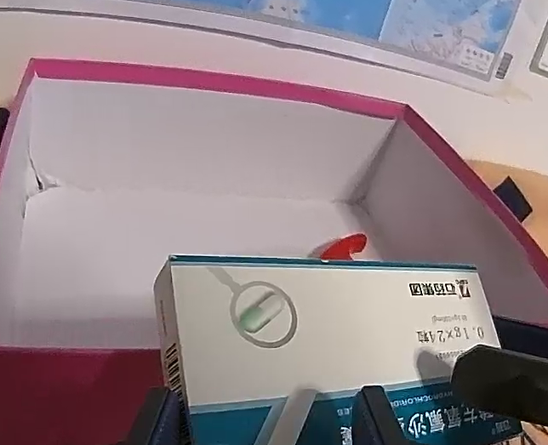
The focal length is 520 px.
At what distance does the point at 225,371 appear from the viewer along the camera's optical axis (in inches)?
4.81

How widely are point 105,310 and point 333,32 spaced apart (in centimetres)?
27.7

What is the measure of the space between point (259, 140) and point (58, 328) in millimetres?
204

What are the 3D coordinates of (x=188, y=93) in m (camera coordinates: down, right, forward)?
(-0.091, -0.059, 0.355)

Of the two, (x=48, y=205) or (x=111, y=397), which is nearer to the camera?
(x=111, y=397)

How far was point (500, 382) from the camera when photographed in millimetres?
131

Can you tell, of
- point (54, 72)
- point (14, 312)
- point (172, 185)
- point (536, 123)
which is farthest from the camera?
point (536, 123)

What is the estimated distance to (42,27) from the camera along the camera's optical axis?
1.122 ft

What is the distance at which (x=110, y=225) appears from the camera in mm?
354

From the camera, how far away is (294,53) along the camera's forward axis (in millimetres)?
410

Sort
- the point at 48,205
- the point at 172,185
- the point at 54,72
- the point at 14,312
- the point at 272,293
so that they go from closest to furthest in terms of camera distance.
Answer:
the point at 272,293 → the point at 14,312 → the point at 54,72 → the point at 48,205 → the point at 172,185

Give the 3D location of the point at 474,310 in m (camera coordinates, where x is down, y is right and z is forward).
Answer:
(0.030, 0.069, 0.170)

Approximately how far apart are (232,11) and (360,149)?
0.152m

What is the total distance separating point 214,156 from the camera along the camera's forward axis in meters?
0.395

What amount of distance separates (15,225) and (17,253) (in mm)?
21

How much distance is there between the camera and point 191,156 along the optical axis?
38.7cm

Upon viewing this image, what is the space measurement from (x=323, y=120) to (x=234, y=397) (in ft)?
1.014

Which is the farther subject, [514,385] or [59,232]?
[59,232]

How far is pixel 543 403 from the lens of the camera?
0.122 m

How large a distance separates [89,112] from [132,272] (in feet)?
0.377

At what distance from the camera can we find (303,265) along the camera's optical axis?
149 millimetres

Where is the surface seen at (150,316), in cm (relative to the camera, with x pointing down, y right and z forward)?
(5.5, -7.3, 30.1)

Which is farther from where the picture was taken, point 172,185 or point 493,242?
point 172,185
